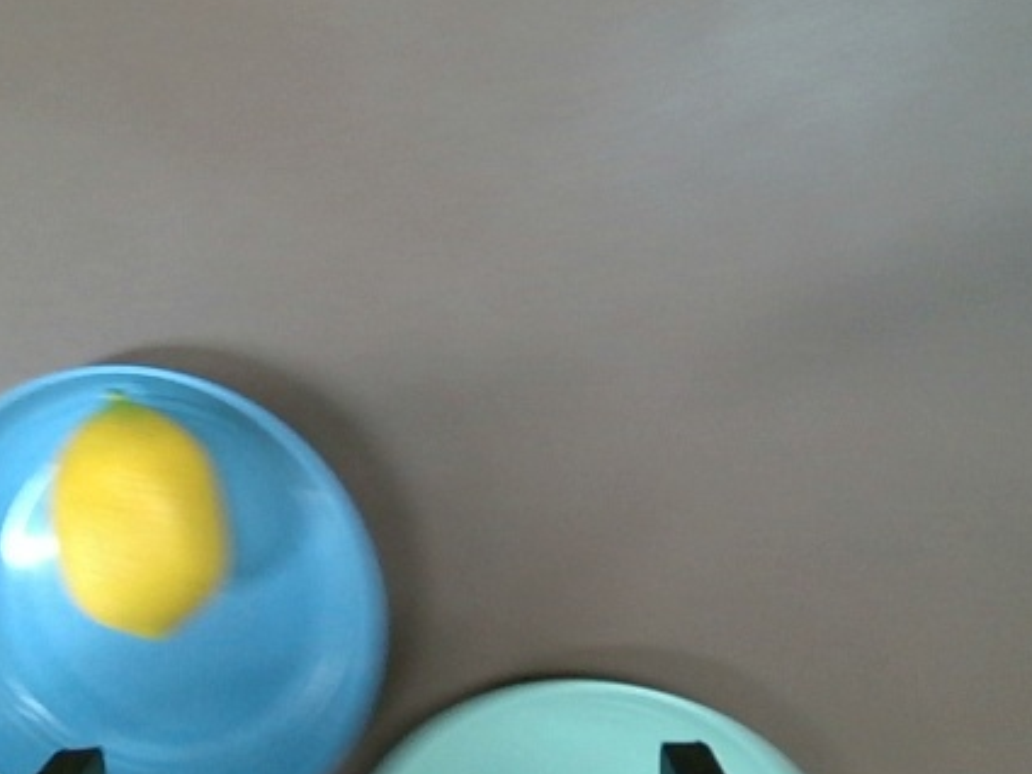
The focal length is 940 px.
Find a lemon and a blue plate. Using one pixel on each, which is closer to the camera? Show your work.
Lemon: pixel (139, 518), depth ≈ 32.0 cm
Blue plate: pixel (275, 731), depth ≈ 38.2 cm
Comparison: 32.0 < 38.2
Closer: lemon
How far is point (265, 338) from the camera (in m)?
0.368
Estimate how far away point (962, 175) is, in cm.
33.3
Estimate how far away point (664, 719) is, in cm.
36.5
